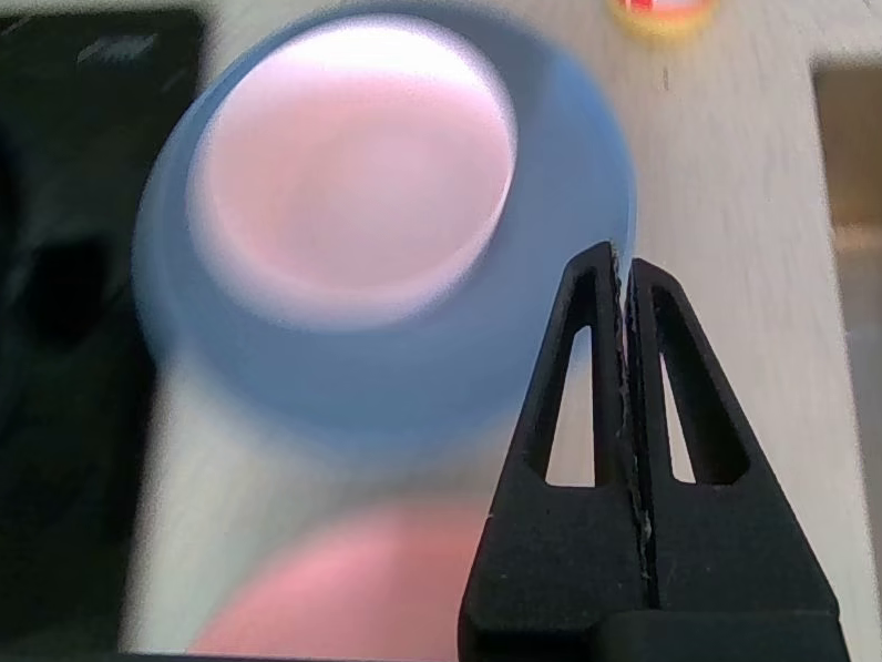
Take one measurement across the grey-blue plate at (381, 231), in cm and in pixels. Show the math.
Physical size ≈ 20.4 cm
Edges: (277, 420), (501, 15)
Apparent size = √((501 - 277)² + (420 - 15)²) = 463 px
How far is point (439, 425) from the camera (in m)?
0.279
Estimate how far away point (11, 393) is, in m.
0.302
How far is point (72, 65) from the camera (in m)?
0.348
